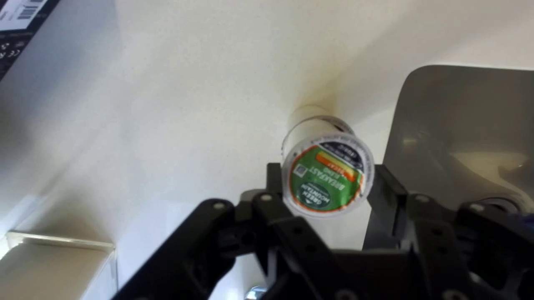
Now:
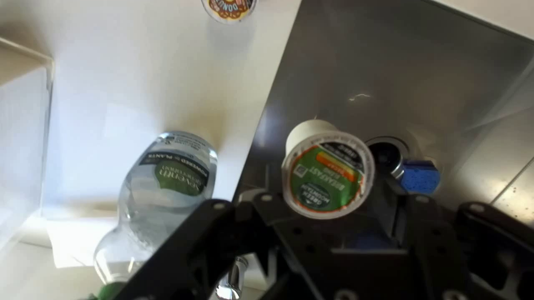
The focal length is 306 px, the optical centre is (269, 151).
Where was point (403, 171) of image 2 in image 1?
hidden
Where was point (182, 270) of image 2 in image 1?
on the gripper
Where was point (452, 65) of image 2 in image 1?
out of view
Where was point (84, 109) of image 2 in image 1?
hidden
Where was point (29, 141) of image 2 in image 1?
out of view
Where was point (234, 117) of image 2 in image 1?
hidden
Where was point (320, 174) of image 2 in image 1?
moved
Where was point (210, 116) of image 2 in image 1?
hidden
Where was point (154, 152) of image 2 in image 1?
out of view
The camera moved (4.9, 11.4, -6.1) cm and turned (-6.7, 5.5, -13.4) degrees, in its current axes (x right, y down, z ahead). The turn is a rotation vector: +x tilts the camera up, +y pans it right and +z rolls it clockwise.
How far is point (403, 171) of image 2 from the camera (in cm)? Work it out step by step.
Match in image 1: hidden, so can't triangulate
Estimated depth: about 61.3 cm
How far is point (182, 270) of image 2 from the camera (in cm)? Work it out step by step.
Match in image 1: it moves with the camera, so can't triangulate
Estimated depth: about 8.5 cm
